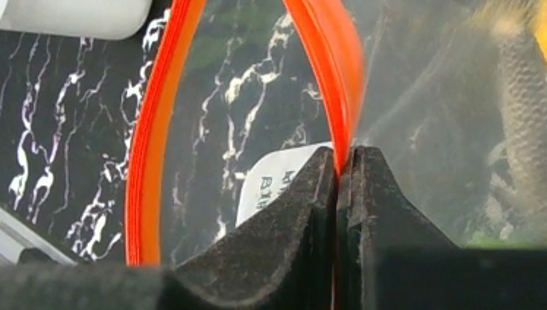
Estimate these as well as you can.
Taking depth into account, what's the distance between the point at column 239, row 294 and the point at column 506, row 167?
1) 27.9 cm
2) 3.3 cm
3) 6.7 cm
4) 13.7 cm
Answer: 1
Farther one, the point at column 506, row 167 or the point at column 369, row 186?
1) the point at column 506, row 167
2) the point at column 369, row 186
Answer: 1
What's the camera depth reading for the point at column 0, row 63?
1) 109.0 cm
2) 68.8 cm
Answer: 2
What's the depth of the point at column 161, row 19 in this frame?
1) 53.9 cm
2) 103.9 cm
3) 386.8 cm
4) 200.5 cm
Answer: 1
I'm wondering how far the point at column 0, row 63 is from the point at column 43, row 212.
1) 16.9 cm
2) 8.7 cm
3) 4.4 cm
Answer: 1
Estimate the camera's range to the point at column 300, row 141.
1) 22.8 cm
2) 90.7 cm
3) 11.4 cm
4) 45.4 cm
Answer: 4
